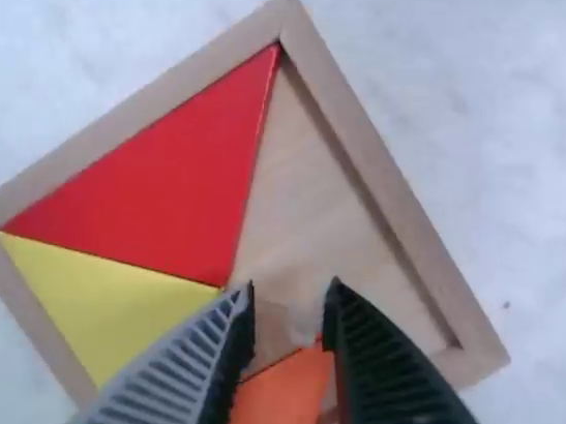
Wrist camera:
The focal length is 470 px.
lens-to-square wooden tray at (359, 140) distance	12.6 cm
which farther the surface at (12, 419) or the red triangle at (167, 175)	The surface at (12, 419)
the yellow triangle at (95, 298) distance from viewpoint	13.5 cm
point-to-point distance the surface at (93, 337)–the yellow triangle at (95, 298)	1.2 cm
